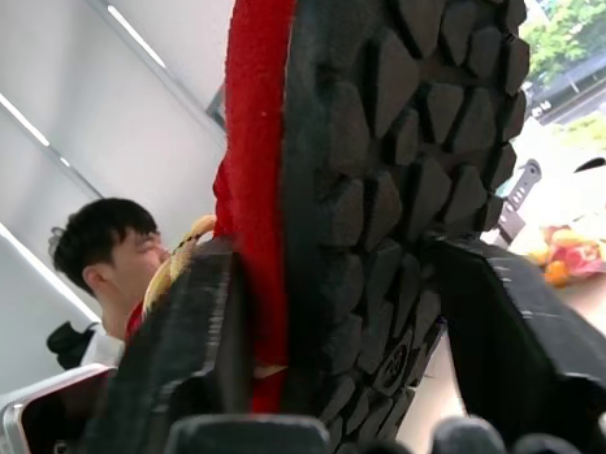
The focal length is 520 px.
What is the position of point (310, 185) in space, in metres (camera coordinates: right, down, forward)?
(0.001, -0.006, 0.081)

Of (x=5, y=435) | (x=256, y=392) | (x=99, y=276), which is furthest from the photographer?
(x=99, y=276)

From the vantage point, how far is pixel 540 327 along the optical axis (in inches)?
2.70

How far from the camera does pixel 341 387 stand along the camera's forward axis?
0.317 feet

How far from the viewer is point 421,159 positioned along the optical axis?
10.1 centimetres

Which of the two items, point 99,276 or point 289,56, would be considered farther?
point 99,276

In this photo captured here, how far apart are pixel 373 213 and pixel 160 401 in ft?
0.148

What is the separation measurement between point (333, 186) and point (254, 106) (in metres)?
0.018

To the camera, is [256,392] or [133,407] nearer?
[133,407]

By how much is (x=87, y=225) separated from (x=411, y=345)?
91.4 cm

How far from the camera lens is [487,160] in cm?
12.4

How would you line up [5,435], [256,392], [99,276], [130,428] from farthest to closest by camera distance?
1. [99,276]
2. [5,435]
3. [256,392]
4. [130,428]

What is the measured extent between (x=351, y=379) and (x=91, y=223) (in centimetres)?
92.3

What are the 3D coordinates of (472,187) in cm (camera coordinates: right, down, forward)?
(3.9, -0.9, 12.0)

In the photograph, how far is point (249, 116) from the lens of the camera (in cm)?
8.2

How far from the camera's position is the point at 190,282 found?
82mm

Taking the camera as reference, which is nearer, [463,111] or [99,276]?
[463,111]

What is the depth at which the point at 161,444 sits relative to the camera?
66 millimetres

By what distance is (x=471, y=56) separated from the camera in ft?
0.349

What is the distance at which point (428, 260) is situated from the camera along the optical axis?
0.110 metres

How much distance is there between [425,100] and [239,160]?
3.8 cm

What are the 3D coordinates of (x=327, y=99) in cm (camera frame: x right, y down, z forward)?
(0.4, -1.9, 7.8)

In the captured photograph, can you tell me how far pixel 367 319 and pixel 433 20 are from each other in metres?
0.056
